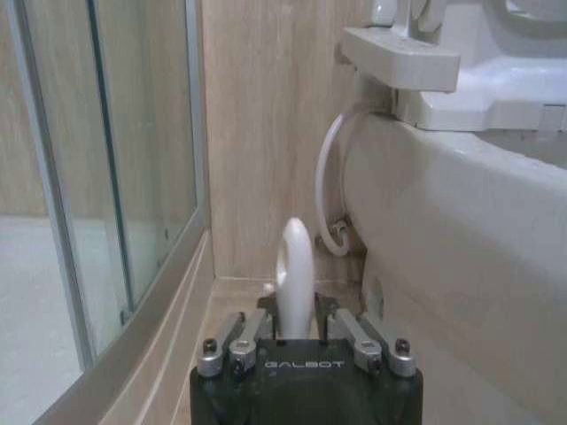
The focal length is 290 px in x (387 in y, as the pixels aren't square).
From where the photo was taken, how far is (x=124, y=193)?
0.41m

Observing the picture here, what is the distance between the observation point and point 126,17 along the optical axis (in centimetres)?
39.4

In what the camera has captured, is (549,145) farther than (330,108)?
No

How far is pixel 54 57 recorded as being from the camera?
26.1 centimetres

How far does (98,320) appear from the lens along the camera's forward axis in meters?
0.33

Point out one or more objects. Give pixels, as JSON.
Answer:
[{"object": "toilet brush", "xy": [294, 276]}]

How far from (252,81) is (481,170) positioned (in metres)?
0.50

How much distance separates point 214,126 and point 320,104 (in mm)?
249

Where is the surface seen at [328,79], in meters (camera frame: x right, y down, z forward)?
(0.101, -0.242, 0.657)

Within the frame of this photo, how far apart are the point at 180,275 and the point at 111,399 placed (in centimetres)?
24.2

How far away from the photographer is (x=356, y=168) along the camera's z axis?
55.5 centimetres

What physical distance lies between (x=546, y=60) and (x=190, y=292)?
2.150ft

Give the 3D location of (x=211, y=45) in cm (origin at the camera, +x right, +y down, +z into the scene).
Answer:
(-16.3, -29.1, 63.4)

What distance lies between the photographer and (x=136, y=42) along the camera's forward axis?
16.95 inches

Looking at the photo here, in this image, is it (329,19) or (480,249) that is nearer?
(480,249)

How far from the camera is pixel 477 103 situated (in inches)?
14.06

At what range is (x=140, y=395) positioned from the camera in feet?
1.26

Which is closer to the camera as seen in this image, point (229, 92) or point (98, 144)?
point (98, 144)
